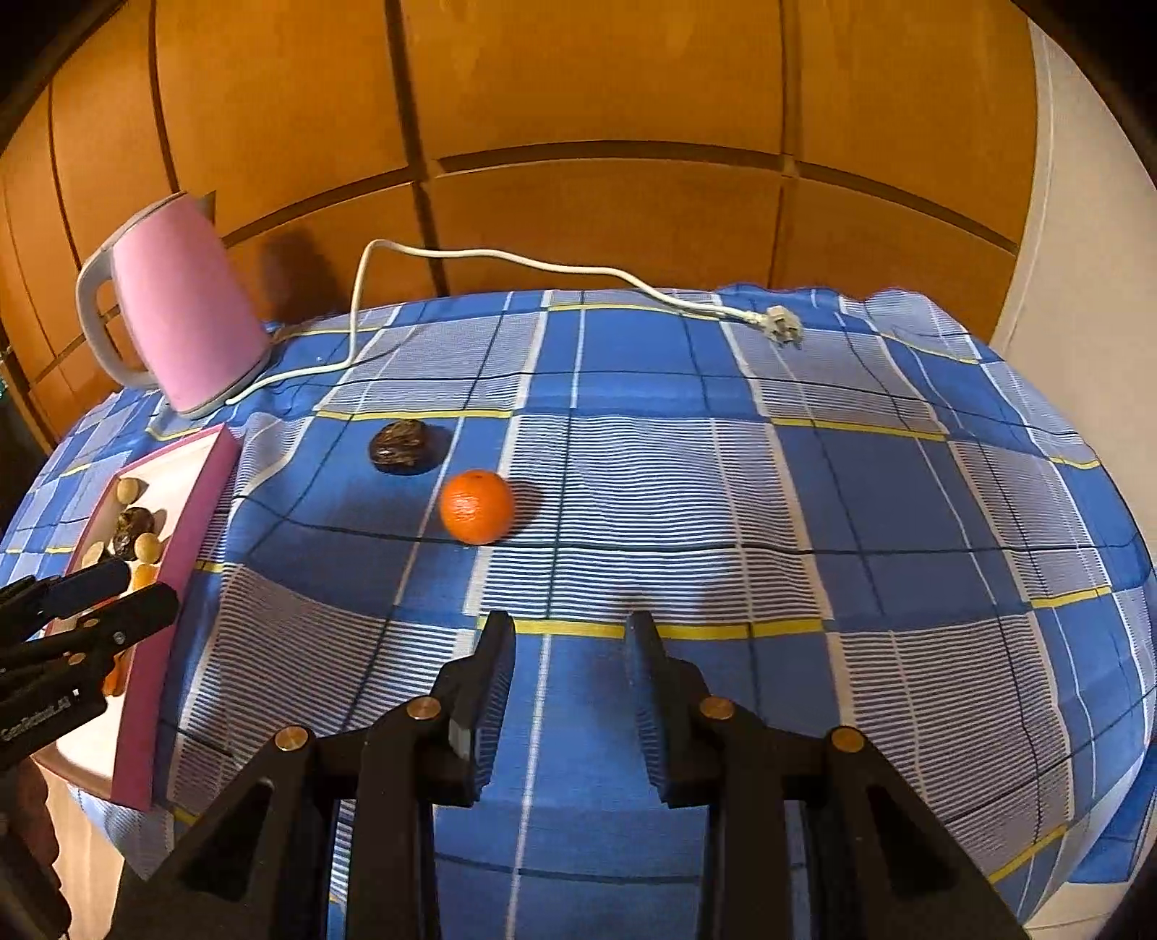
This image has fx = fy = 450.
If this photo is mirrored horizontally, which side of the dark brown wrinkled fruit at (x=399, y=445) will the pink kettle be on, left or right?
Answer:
right
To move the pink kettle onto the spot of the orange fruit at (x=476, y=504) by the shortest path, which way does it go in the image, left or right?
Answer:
right
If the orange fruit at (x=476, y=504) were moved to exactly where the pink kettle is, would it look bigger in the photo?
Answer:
no
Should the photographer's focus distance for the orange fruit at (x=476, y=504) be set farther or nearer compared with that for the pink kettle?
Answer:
nearer
